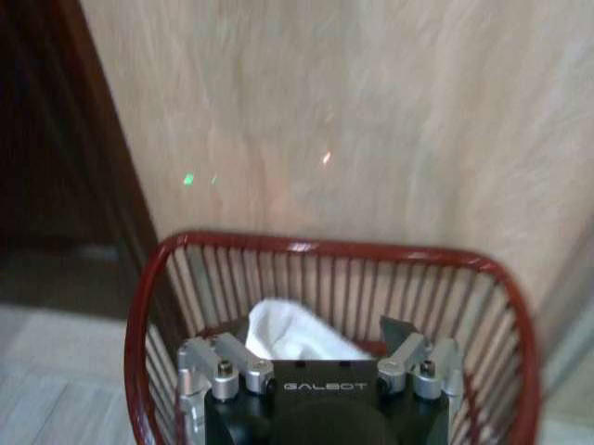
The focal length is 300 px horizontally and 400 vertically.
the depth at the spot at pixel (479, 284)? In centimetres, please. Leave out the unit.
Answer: 35.4
